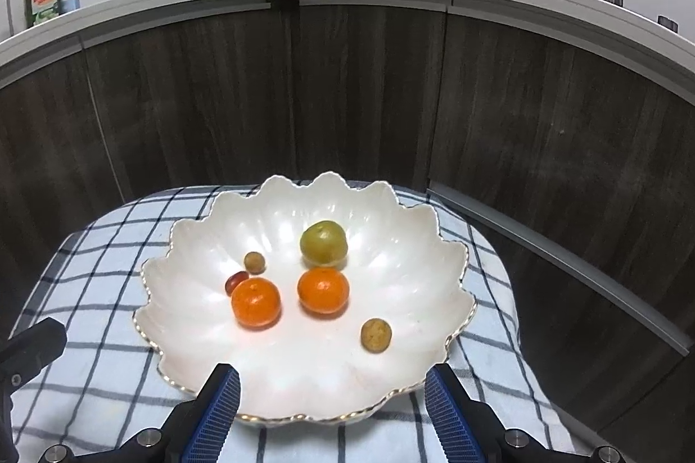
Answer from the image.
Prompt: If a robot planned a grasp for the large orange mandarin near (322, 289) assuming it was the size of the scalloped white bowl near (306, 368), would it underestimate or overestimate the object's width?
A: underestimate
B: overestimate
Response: B: overestimate

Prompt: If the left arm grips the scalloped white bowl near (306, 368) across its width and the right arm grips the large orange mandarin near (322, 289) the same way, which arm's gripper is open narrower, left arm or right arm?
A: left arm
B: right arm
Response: B: right arm

